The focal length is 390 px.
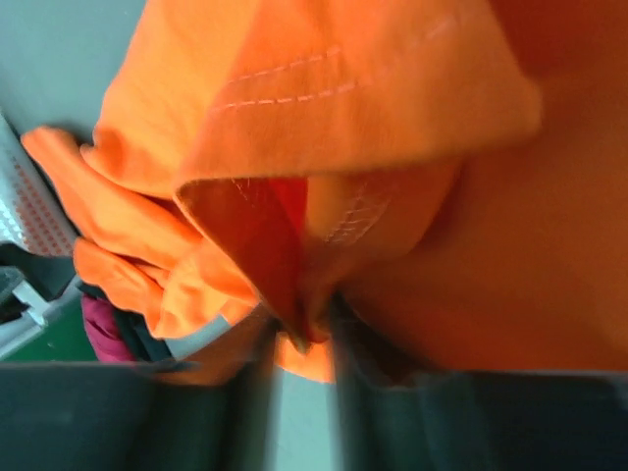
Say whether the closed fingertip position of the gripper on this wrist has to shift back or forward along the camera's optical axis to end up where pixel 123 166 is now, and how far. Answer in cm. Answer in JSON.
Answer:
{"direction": "forward", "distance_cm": 7.6}

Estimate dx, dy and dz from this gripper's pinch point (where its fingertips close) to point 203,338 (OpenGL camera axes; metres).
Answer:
(-0.100, -0.073, -0.212)

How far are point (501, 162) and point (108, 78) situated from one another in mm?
218

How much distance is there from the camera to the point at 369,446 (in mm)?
55

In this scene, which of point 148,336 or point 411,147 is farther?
point 148,336

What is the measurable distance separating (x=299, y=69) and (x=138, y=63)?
0.110 meters

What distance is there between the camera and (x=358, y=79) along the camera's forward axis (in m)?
0.079

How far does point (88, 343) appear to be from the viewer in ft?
2.387

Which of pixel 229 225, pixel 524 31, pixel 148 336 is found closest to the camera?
pixel 524 31

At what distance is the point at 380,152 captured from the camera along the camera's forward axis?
77 mm

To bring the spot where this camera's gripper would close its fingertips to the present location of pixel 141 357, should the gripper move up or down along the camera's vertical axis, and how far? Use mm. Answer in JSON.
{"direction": "down", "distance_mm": 146}

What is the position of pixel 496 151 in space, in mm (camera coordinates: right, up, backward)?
(40, 19, -83)

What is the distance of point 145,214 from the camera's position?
23.7 cm

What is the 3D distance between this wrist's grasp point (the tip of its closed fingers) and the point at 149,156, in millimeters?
118

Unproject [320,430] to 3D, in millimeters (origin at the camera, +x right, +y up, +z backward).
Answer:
(4, -131, -262)

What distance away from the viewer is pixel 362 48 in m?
0.078

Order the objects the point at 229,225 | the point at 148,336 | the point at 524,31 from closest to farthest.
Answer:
1. the point at 524,31
2. the point at 229,225
3. the point at 148,336

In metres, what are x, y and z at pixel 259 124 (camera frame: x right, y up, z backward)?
(-0.012, 0.026, -0.086)

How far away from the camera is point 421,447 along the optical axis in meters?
0.032

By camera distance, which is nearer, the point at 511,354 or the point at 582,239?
the point at 582,239

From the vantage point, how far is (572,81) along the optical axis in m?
0.069

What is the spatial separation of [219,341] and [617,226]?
8.7 centimetres

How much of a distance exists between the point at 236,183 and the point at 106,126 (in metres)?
0.156

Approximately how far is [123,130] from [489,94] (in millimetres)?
197

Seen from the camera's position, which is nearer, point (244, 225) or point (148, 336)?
point (244, 225)

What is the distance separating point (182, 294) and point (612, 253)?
10.17 inches

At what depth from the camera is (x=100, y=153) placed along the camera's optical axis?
232 mm
